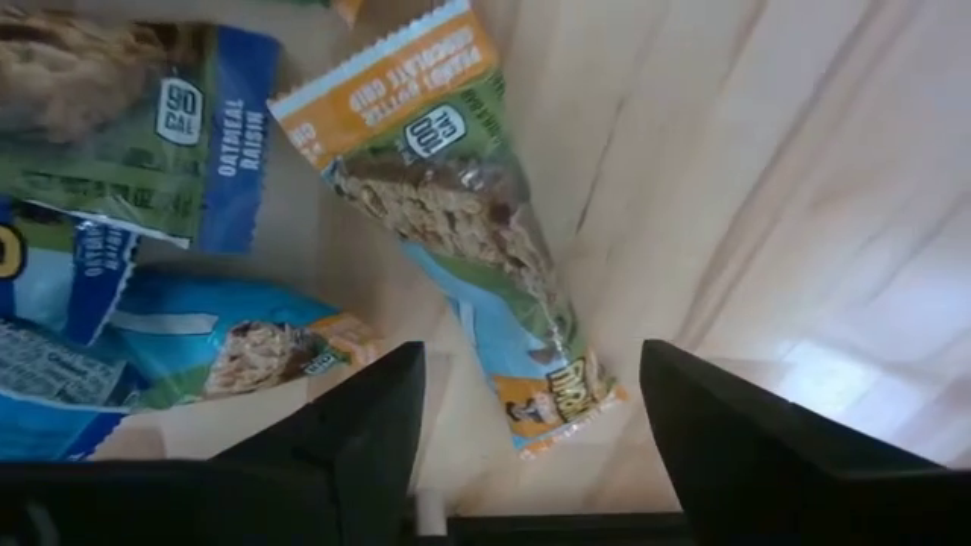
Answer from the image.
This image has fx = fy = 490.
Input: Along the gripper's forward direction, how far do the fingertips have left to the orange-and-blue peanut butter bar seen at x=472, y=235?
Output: 1.1 cm
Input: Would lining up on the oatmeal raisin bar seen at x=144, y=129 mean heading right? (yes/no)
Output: no
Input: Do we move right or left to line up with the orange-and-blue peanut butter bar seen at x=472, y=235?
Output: left
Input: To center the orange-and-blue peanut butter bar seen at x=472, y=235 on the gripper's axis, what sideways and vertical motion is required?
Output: left: 1.4 cm / up: 2.5 cm
